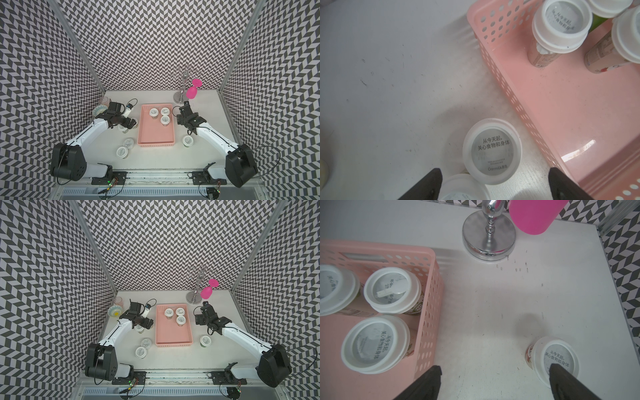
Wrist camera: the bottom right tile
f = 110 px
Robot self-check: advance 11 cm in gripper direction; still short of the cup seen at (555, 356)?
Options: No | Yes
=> No
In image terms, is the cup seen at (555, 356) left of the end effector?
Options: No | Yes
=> No
